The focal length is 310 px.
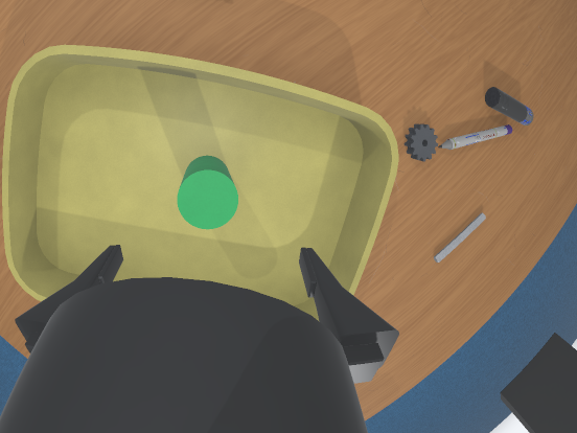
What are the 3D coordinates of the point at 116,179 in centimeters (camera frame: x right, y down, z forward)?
(-11.8, -2.6, 18.7)

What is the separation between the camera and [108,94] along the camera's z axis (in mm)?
168

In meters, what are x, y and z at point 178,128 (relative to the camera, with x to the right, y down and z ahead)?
(-0.072, -0.059, 0.188)

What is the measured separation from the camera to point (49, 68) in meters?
0.13

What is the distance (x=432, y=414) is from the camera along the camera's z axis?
1.79 meters

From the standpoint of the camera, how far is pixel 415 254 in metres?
0.28

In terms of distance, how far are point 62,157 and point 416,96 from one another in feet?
0.91

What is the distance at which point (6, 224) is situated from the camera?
0.14 meters

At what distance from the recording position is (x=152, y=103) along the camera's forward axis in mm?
178

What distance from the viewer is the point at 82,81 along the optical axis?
0.521 ft

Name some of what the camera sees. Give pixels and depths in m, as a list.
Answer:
- battery (508,106): 0.235 m
- tray (138,147): 0.185 m
- cylinder (207,194): 0.148 m
- pen (476,137): 0.247 m
- gear (421,142): 0.233 m

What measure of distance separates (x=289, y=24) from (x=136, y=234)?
18.8 centimetres

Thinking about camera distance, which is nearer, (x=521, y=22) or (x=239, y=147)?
(x=239, y=147)

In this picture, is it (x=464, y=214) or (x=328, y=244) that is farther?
(x=464, y=214)

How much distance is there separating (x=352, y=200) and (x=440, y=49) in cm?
16.0

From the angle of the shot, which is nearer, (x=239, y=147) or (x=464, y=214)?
(x=239, y=147)

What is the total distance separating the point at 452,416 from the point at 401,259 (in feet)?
8.71

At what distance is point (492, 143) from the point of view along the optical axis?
0.27m
